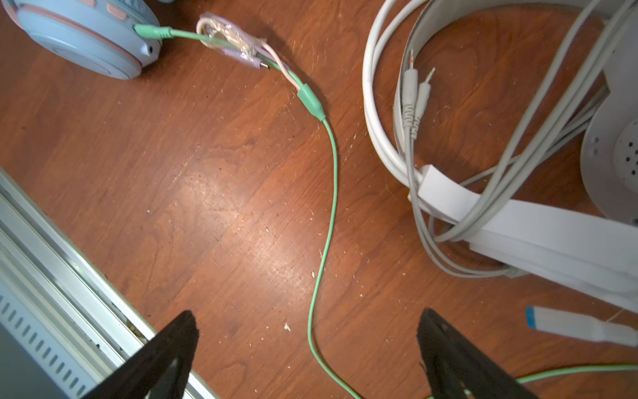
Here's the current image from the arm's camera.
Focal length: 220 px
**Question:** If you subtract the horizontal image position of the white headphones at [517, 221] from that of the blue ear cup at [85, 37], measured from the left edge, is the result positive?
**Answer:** no

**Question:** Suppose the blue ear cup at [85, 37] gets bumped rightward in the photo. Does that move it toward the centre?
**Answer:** yes

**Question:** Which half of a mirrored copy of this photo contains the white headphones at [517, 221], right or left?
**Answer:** left

